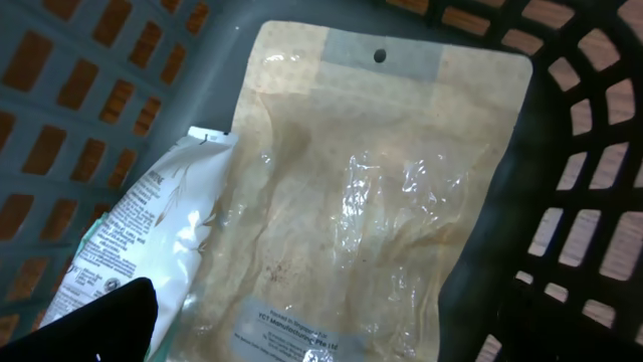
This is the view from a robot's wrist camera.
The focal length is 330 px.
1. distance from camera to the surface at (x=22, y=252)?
165 millimeters
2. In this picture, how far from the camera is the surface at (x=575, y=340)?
65 millimeters
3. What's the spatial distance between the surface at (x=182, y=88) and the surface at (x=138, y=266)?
116 millimeters
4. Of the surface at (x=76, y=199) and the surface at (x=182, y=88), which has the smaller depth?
the surface at (x=76, y=199)
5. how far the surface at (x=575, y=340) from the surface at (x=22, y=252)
227 millimeters
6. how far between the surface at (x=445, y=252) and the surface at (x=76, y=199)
214 millimeters
